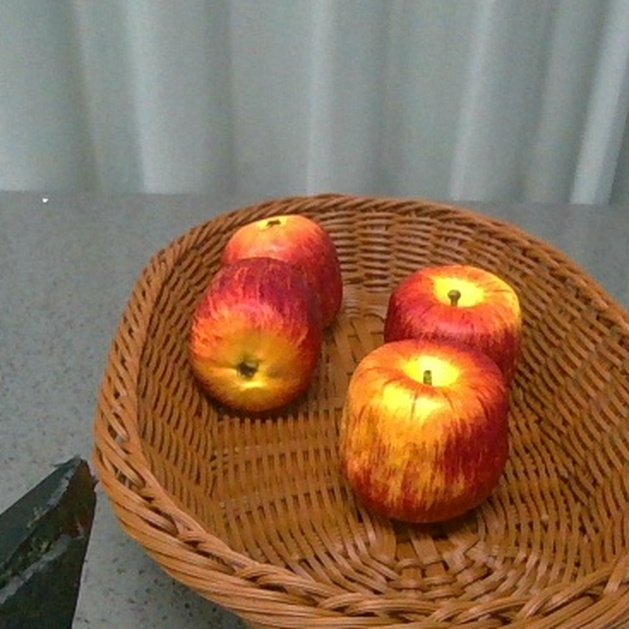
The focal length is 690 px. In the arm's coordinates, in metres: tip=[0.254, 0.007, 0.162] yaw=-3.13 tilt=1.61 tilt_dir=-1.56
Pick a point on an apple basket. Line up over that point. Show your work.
Apple basket: pixel (396, 611)
Spot straight below the gripper: below the picture
Offset right in the picture: about 0.016 m
Offset up in the picture: about 0.042 m
Picture right, in the arm's axes = (cos(yaw), sin(yaw)) = (cos(-3.13), sin(-3.13)) = (-1.000, -0.012)
Picture up, in the arm's axes = (-sin(yaw), cos(yaw)) = (0.012, -1.000)
Move = offset right * picture right + offset up * picture up = 0.016 * (-1.000, -0.012) + 0.042 * (0.012, -1.000) = (-0.015, -0.042) m
Goal = tip + move = (0.254, 0.007) + (-0.015, -0.042) = (0.239, -0.035) m
Distance to move = sqrt((-0.015)^2 + (-0.042)^2) = 0.045 m
Lined up before moving (within 0.02 m)? 0.045 >= 0.02, so no
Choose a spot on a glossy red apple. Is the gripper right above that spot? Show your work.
Glossy red apple: pixel (465, 305)
Spot straight below the gripper: below the picture
Offset right in the picture: about 0.069 m
Offset up in the picture: about 0.210 m
Picture right, in the arm's axes = (cos(yaw), sin(yaw)) = (cos(-3.13), sin(-3.13)) = (-1.000, -0.012)
Picture up, in the arm's axes = (-sin(yaw), cos(yaw)) = (0.012, -1.000)
Move = offset right * picture right + offset up * picture up = 0.069 * (-1.000, -0.012) + 0.210 * (0.012, -1.000) = (-0.066, -0.211) m
Goal = tip + move = (0.254, 0.007) + (-0.066, -0.211) = (0.188, -0.204) m
Distance to move = sqrt((-0.066)^2 + (-0.211)^2) = 0.221 m
Lined up (within 0.02 m)? 0.221 >= 0.02, so no
